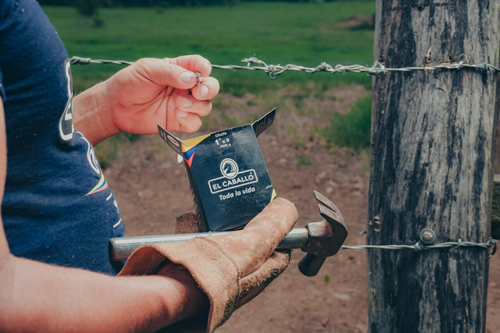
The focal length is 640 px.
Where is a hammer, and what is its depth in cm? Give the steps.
Location: (298, 237)
Endpoints: (109, 246), (345, 235)
Size in pixels = sqrt((345 - 109)^2 + (246 - 235)^2) = 236 px
Actual size: about 32.5 cm
Distance from the camera = focal length * actual size / size in pixels = 640 * 32.5 / 236 = 88.1 cm
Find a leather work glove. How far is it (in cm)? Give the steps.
Location: (225, 263)
Endpoints: (119, 273), (296, 220)
Size in pixels = sqrt((296 - 119)^2 + (273 - 220)^2) = 185 px
Actual size: about 21.4 cm
Distance from the camera = focal length * actual size / size in pixels = 640 * 21.4 / 185 = 74.0 cm
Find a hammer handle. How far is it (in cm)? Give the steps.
Location: (137, 242)
Endpoints: (109, 245), (307, 235)
Size in pixels = sqrt((307 - 109)^2 + (245 - 235)^2) = 198 px
Actual size: about 25.7 cm
Distance from the camera = focal length * actual size / size in pixels = 640 * 25.7 / 198 = 83.1 cm
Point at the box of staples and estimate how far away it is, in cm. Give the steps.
Location: (226, 174)
Endpoints: (219, 131), (235, 228)
Size in pixels = sqrt((235 - 219)^2 + (228 - 131)^2) = 98 px
Actual size: about 13.4 cm
Distance from the camera = focal length * actual size / size in pixels = 640 * 13.4 / 98 = 87.5 cm
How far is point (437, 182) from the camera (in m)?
1.023
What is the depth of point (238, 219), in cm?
87.5
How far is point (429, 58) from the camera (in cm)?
100.8
